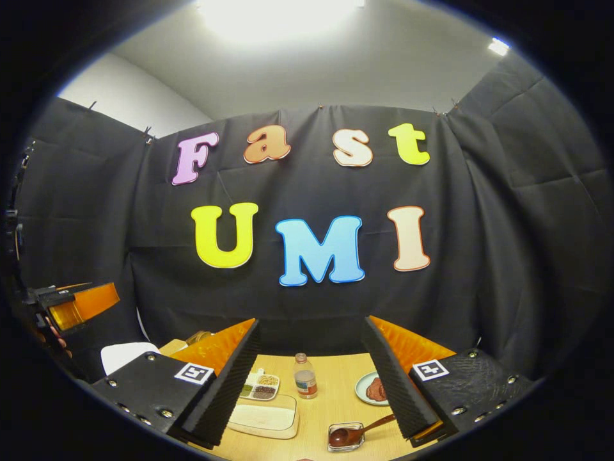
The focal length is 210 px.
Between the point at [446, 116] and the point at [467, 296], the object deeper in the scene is the point at [446, 116].
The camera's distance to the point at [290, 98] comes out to 1.943 m.
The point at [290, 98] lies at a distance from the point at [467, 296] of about 2.611 m.
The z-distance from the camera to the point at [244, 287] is 0.796 m.
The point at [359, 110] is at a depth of 0.997 m.
